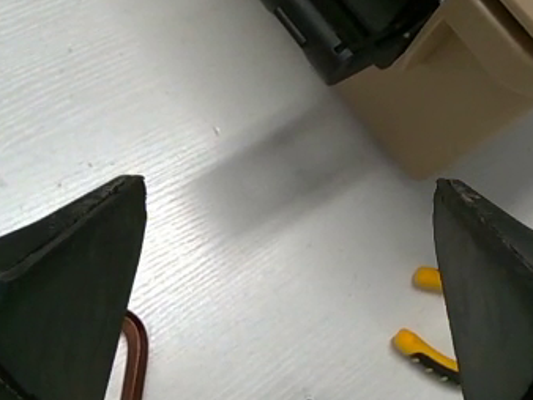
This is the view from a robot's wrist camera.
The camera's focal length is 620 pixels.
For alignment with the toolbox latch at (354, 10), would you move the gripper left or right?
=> Easy: right.
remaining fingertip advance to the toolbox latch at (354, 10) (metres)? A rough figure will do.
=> 0.12 m in the pointing direction.
